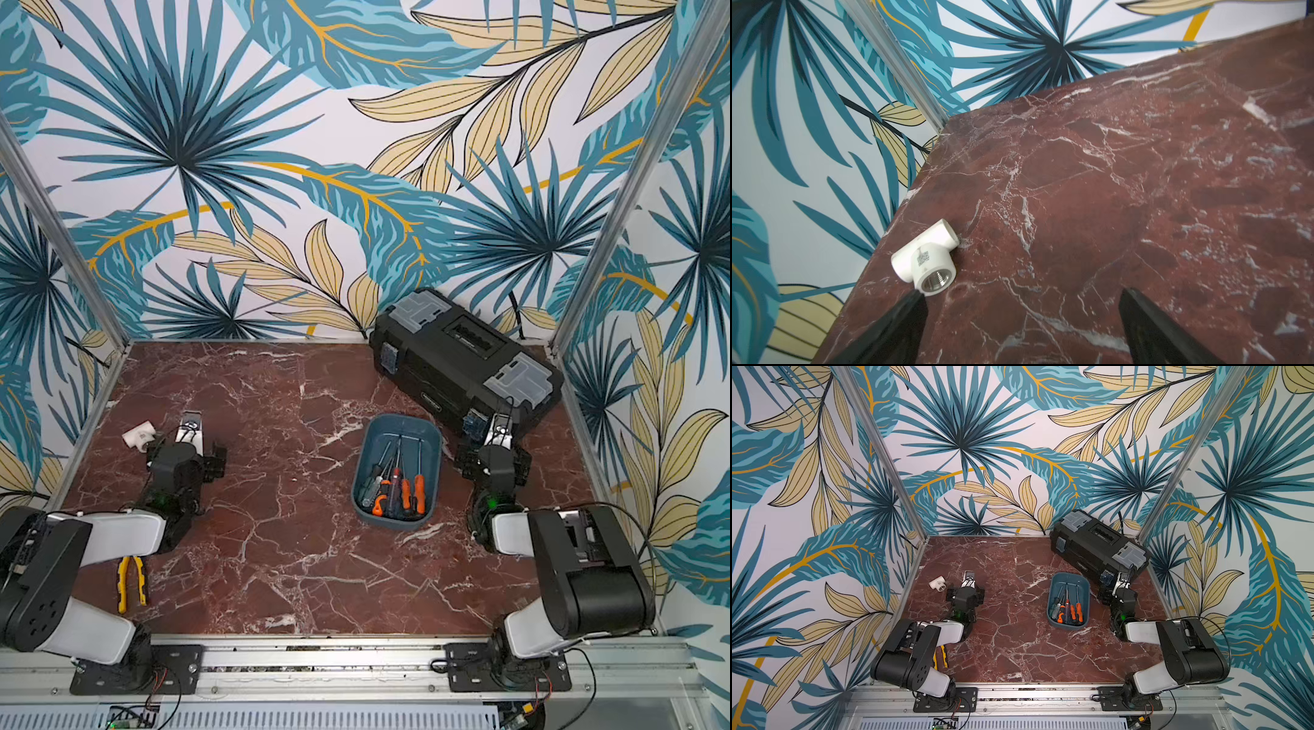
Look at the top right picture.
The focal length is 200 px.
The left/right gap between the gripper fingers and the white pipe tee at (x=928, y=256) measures 91 mm left.
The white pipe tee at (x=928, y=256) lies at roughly 198 mm from the camera.
